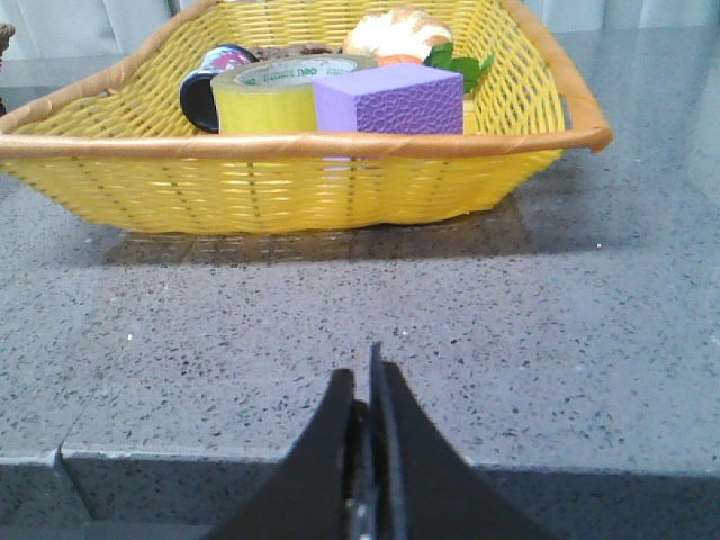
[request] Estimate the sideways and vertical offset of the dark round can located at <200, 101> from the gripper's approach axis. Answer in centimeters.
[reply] left 12.0 / up 3.4
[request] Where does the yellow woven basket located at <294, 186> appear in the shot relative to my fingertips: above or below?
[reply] above
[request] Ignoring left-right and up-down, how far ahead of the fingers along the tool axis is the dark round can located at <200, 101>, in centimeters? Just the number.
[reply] 32.7
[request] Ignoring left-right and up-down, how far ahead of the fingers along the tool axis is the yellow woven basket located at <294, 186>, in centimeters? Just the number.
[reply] 16.0
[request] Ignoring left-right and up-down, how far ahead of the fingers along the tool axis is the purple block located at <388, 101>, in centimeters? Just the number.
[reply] 17.6
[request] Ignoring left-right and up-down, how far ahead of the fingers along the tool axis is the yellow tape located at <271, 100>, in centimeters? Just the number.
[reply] 23.5
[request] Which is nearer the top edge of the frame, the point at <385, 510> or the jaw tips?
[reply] the jaw tips
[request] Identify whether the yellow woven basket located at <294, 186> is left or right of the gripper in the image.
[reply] left
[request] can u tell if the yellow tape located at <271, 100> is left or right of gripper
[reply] left
